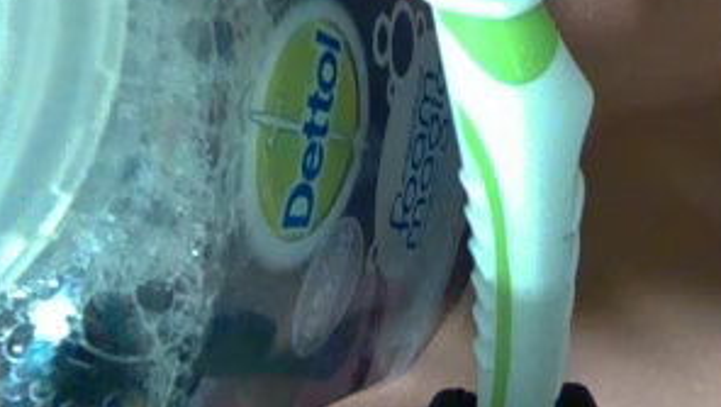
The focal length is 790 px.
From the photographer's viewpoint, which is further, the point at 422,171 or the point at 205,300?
the point at 422,171

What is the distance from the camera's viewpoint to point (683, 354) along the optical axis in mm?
135

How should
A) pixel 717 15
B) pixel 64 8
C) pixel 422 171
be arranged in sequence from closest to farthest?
pixel 64 8 < pixel 422 171 < pixel 717 15

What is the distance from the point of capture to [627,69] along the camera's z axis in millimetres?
140

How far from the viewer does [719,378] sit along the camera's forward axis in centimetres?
13.3

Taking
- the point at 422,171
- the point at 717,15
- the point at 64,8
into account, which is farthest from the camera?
the point at 717,15

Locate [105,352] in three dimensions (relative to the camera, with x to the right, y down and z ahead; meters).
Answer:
(-0.018, 0.010, 0.061)

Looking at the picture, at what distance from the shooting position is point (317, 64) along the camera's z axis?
0.228 ft

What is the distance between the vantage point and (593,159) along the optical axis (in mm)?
141

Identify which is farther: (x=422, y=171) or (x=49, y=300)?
(x=422, y=171)

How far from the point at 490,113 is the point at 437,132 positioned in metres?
0.034

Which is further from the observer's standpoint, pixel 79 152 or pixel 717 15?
pixel 717 15

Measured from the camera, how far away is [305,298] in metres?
0.078

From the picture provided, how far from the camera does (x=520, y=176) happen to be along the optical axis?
0.237 feet

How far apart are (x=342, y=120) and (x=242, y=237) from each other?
0.058 ft

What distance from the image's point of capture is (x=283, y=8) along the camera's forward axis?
0.064m

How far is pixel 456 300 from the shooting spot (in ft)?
0.476

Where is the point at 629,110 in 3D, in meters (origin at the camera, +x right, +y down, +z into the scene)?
(0.050, -0.017, 0.139)

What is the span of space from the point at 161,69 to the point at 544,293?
0.133 ft

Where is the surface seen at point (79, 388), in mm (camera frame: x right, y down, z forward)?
(-20, 13, 62)
